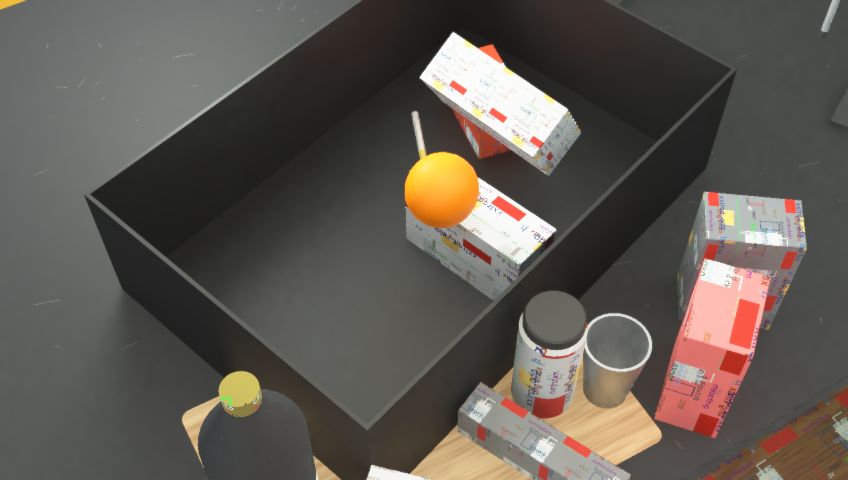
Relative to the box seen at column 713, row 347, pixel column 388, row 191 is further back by 319 mm.
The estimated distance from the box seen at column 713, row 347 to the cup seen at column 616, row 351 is 154 mm.
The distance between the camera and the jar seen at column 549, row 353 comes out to 1012 mm.
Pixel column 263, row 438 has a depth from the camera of 809 mm.
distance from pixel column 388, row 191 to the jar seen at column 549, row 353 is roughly 373 mm
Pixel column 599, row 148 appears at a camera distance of 1345 mm.
